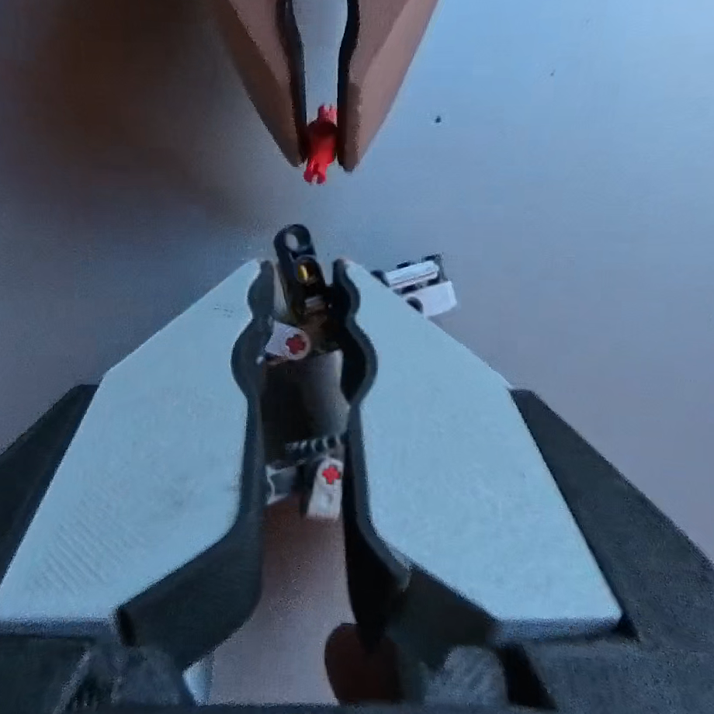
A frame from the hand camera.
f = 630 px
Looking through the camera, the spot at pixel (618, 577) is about 7.3 cm away.
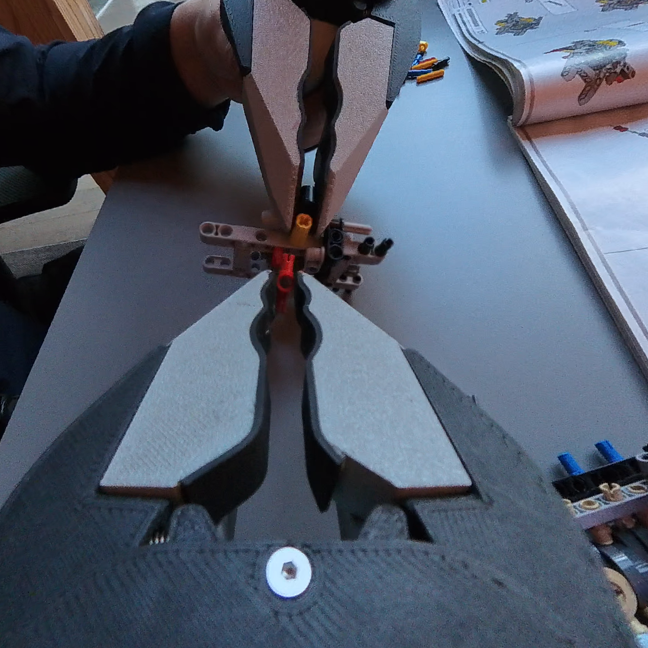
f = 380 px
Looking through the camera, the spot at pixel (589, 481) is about 15.3 cm away.
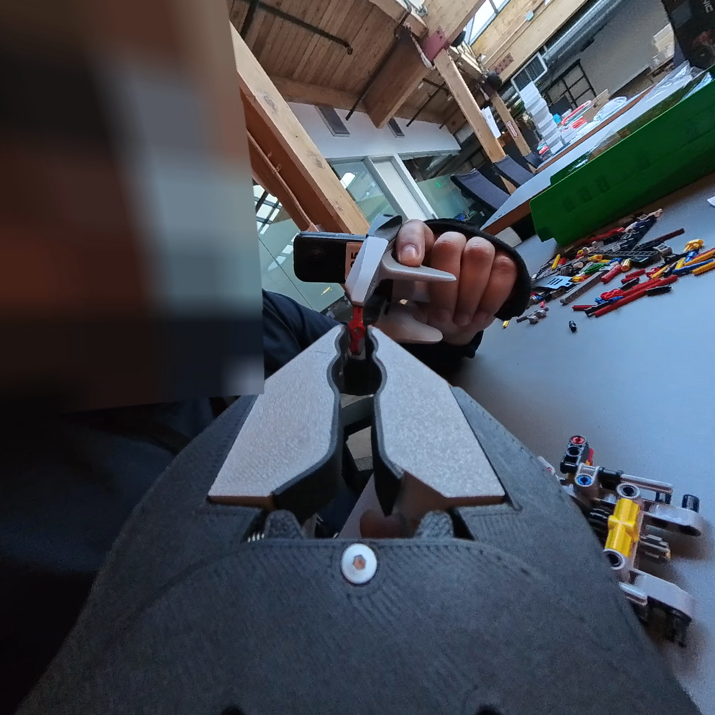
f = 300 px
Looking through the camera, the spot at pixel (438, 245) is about 21.4 cm away.
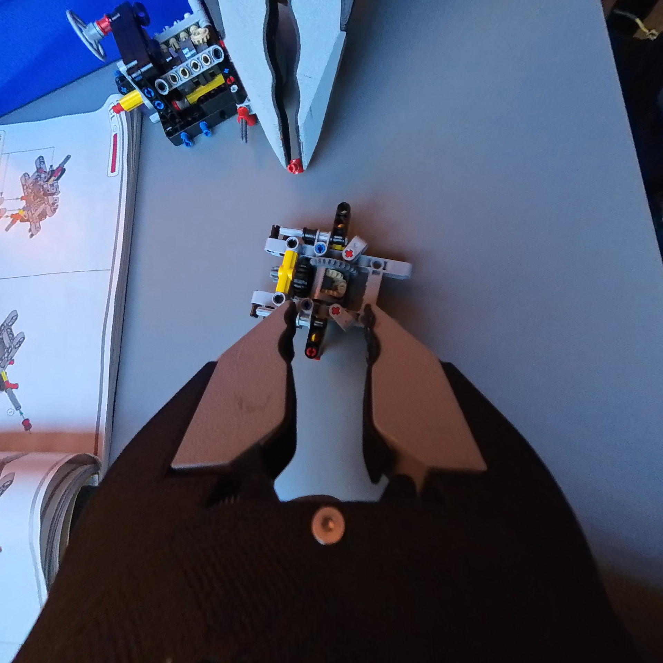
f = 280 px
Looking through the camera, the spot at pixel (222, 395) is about 8.1 cm away.
